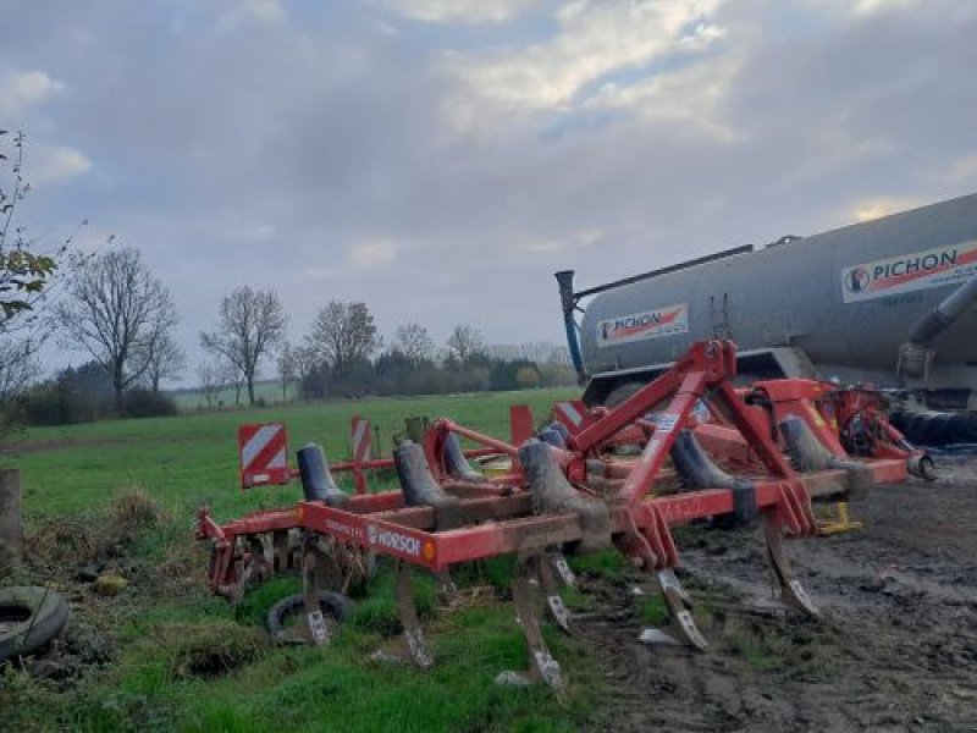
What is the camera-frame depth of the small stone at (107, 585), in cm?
607.0
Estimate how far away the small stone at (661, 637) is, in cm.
433.2
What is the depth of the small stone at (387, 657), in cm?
421.5
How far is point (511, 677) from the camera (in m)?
3.75
